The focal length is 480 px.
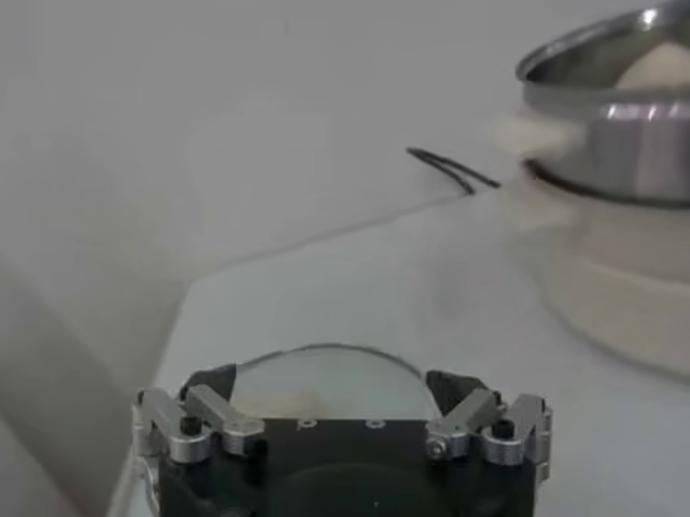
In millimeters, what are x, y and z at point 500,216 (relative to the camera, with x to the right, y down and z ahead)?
(210, -57, 664)

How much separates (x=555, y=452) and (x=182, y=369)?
382 millimetres

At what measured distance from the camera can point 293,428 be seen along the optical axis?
16.2cm

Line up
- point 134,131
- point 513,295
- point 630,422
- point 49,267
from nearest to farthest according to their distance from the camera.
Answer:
point 630,422 < point 513,295 < point 134,131 < point 49,267

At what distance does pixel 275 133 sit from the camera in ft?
2.12

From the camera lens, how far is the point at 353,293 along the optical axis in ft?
1.92

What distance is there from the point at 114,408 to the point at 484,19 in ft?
2.72

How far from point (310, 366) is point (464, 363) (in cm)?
14.9

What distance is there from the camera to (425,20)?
0.61m

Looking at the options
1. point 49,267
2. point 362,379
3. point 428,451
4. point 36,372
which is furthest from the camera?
point 36,372

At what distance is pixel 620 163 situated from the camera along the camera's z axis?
0.32 metres

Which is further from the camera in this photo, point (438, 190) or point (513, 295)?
point (438, 190)

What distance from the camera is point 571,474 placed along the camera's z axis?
0.33 metres

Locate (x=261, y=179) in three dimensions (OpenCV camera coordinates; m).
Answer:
(-0.120, -0.113, 0.671)

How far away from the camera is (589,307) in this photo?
1.338 feet

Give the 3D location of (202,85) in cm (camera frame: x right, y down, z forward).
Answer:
(-18.5, -22.3, 60.1)

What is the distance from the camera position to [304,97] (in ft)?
2.07

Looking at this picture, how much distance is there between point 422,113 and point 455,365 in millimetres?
371

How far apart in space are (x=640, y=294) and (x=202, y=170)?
1.729 feet

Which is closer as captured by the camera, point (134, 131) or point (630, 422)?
point (630, 422)

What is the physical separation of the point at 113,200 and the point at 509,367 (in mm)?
550

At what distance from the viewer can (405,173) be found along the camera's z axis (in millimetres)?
702

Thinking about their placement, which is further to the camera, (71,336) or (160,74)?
(71,336)
